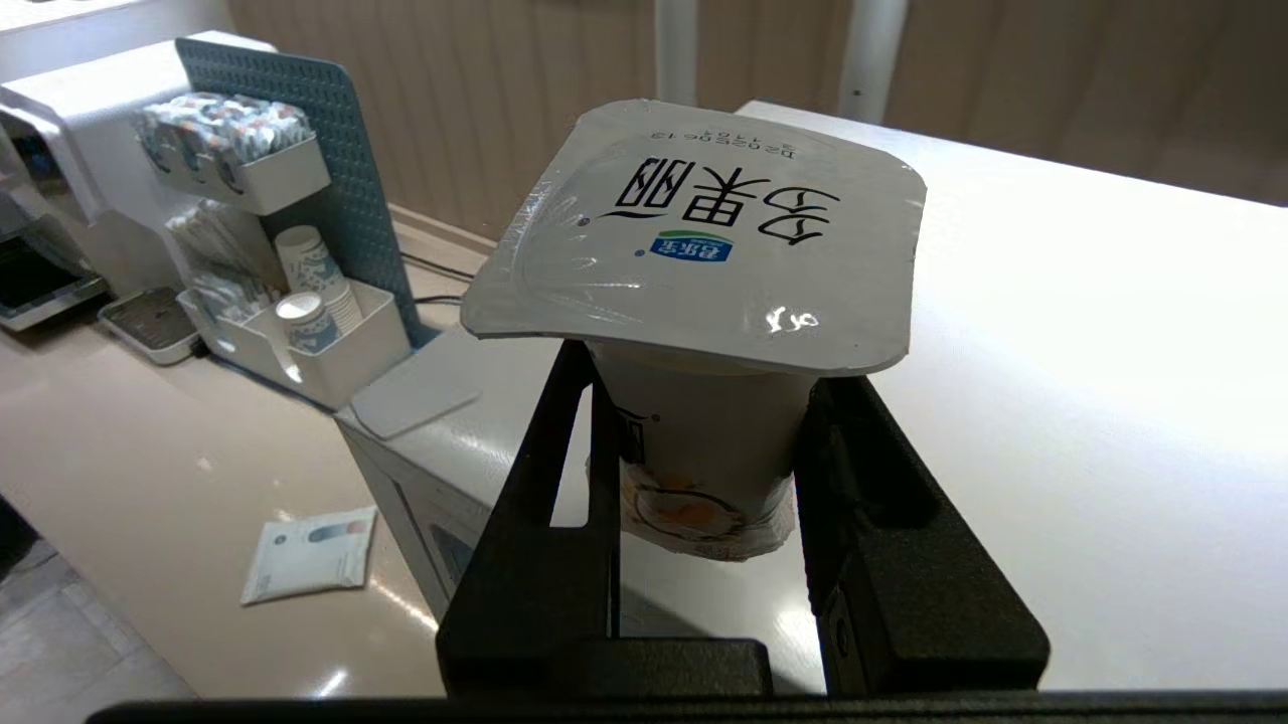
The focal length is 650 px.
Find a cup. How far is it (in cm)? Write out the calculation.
Pixel: (302, 310)
Edges: (293, 294), (321, 350)
Size in pixels = sqrt((321 - 293)^2 + (350 - 294)^2) = 63 px
True size ≈ 7.9 cm
Distance from the camera = focal length * true size / size in pixels = 650 * 7.9 / 63 = 81.5 cm
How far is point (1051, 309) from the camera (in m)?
0.241
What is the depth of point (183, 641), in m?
0.648
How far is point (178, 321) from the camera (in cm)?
100.8
